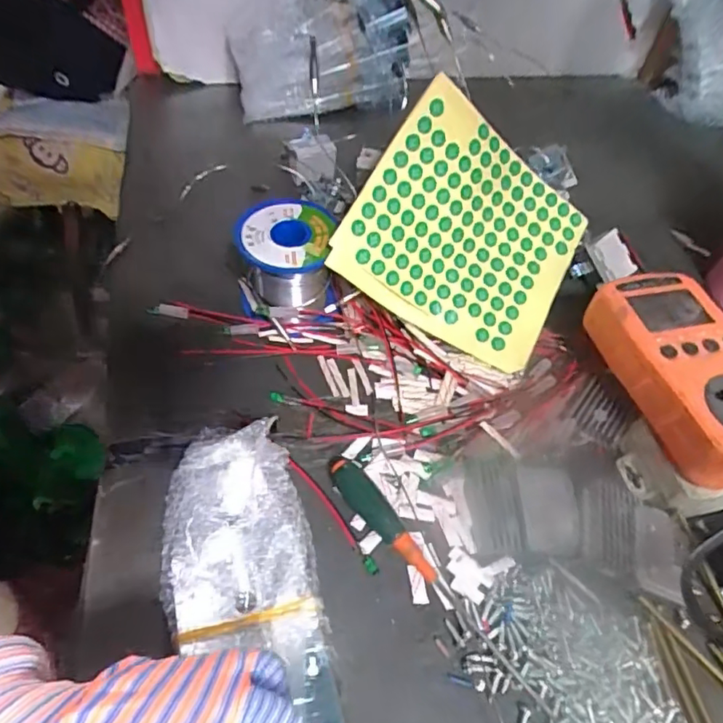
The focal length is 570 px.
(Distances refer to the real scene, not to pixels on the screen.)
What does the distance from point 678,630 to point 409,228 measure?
26.4 cm

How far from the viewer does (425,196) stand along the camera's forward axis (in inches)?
13.99

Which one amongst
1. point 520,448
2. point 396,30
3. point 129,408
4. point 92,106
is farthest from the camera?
point 92,106

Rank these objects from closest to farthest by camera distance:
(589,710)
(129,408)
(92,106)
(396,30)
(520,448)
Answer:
(589,710)
(520,448)
(129,408)
(396,30)
(92,106)

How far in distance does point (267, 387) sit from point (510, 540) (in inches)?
6.86

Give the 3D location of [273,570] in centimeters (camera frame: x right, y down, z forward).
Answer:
(-4.0, 9.6, 26.0)

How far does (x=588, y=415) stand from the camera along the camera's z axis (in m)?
0.348

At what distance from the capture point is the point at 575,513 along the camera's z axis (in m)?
0.306

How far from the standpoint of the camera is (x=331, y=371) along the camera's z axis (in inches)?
14.61

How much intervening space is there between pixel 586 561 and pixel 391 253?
207mm

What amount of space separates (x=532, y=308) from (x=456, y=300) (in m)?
0.055

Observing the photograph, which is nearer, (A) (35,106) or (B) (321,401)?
(B) (321,401)

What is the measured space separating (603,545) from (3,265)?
152.1cm

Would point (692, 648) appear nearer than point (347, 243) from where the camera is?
Yes

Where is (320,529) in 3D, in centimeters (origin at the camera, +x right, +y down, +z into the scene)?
(-2.2, 8.8, 29.7)

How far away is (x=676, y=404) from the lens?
11.67 inches

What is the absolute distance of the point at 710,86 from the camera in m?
0.590

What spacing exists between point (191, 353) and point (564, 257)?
0.873 feet

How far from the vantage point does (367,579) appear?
0.939ft

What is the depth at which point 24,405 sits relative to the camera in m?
0.930

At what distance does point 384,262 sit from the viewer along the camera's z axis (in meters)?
0.355

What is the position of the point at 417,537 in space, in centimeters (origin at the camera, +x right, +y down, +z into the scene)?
(3.0, 9.3, 29.9)

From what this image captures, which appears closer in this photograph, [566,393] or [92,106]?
[566,393]
